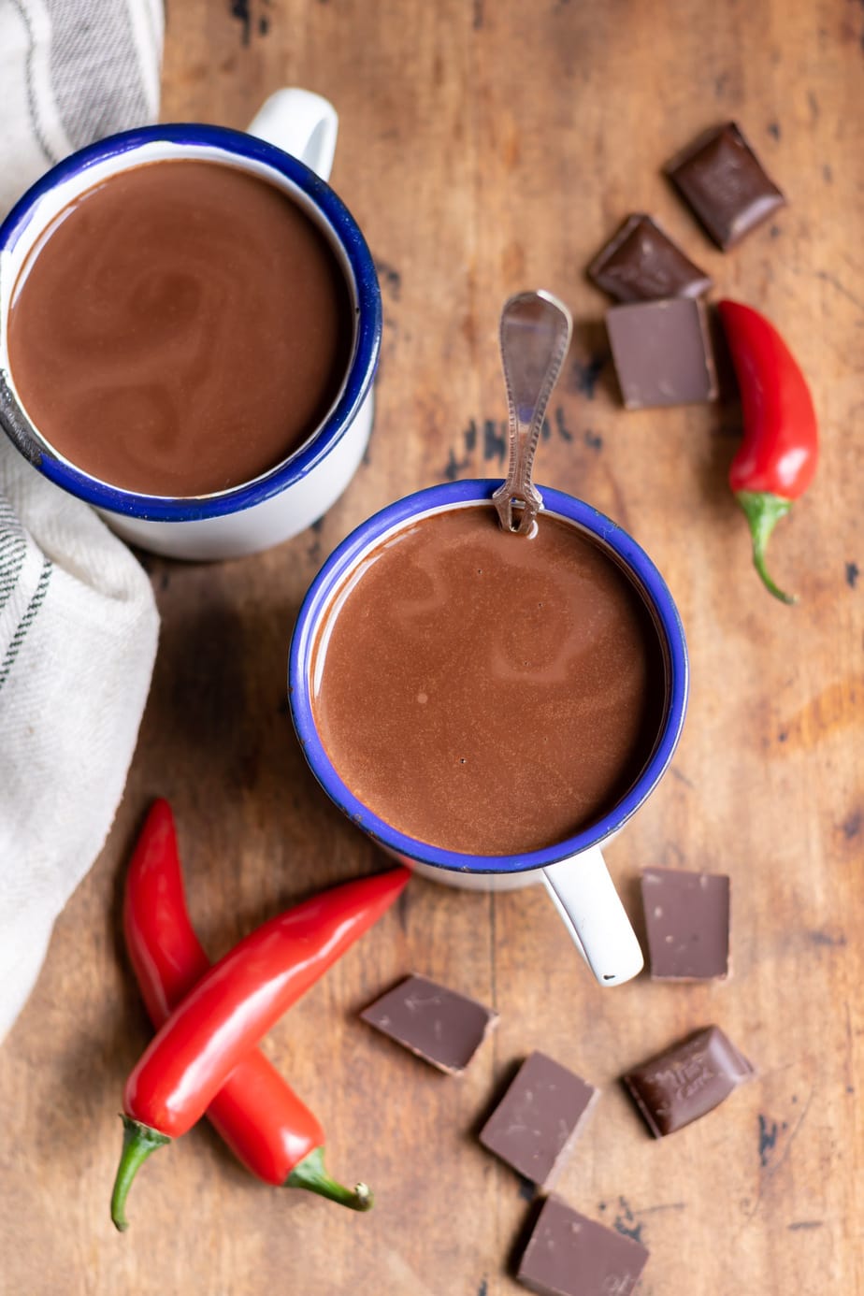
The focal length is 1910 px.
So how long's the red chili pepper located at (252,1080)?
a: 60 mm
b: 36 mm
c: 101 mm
c
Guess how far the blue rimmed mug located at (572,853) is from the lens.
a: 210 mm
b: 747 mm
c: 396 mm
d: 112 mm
c
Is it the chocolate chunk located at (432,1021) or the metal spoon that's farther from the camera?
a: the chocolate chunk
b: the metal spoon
a
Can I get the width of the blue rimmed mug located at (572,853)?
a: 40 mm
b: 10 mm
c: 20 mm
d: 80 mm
d
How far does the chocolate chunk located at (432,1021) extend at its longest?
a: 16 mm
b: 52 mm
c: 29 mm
c
